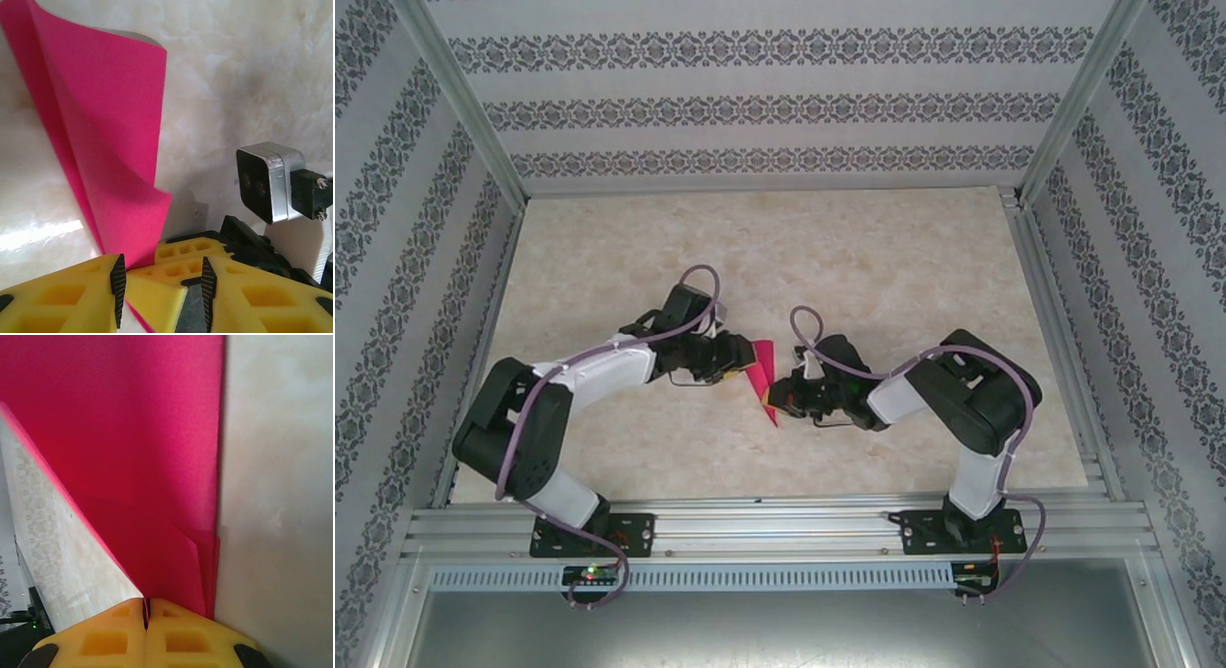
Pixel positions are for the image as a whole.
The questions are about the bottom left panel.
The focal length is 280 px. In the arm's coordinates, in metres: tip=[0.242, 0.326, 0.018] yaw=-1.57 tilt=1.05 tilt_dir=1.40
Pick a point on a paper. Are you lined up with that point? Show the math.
Paper: pixel (131, 454)
Spot straight below the gripper: (168, 605)
Error right in the image ≈ -0.003 m
Error up in the image ≈ 0.052 m
Image right, in the arm's axes = (cos(yaw), sin(yaw)) = (cos(-1.57), sin(-1.57)) = (0.001, -1.000)
Image up, in the arm's axes = (-sin(yaw), cos(yaw)) = (1.000, 0.001)
Move = error right × image right + error up × image up = -0.003 × (0.001, -1.000) + 0.052 × (1.000, 0.001) = (0.052, 0.003) m
Goal = tip + move = (0.242, 0.326) + (0.052, 0.003) = (0.294, 0.329) m
Length of the move = √(0.052² + 0.003²) = 0.052 m
Lined up (within 0.02 m)? 0.052 ≥ 0.02, so no
